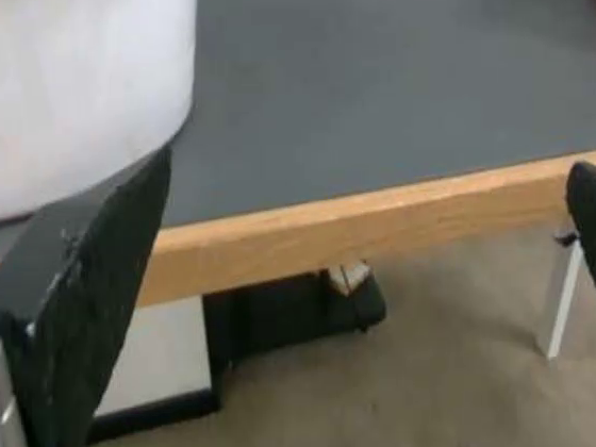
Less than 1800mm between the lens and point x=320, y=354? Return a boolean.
true

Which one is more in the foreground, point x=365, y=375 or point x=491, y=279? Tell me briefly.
Point x=365, y=375 is closer to the camera.

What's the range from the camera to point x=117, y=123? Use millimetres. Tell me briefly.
The camera is 255mm from point x=117, y=123.

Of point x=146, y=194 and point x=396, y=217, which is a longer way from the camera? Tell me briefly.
My answer is point x=396, y=217.

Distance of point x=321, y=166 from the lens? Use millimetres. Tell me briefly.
It's 283mm away.

